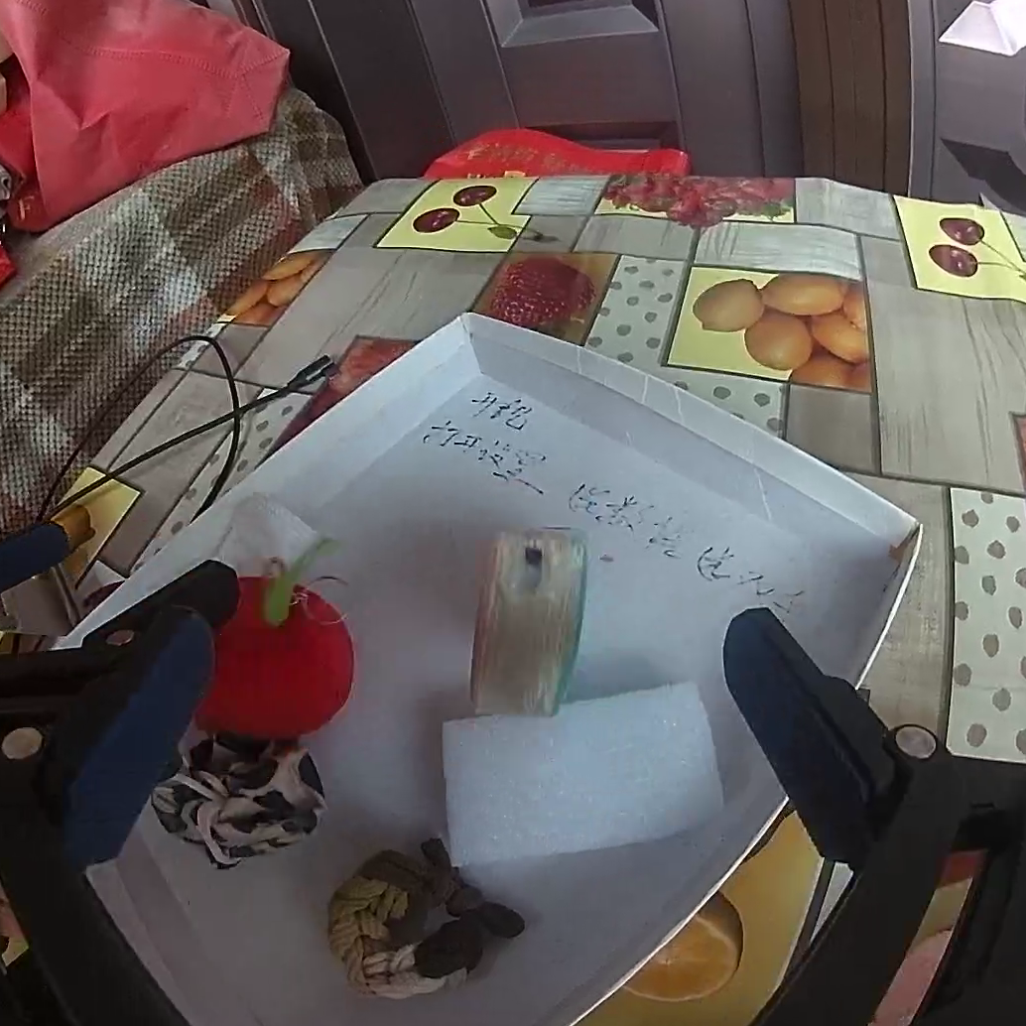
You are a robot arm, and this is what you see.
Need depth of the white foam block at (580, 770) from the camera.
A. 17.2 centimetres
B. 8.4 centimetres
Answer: A.
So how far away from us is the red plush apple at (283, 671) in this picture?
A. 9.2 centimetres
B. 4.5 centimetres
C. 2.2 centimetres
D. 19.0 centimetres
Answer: D.
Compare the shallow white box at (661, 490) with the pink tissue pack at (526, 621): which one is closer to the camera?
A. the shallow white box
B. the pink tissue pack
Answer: B.
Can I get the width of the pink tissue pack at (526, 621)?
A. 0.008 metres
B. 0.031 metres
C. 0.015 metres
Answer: B.
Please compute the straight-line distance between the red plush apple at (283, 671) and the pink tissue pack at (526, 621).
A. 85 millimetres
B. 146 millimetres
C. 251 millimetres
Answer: A.
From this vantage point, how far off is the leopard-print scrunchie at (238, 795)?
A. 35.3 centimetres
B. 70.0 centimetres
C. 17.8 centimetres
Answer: C.
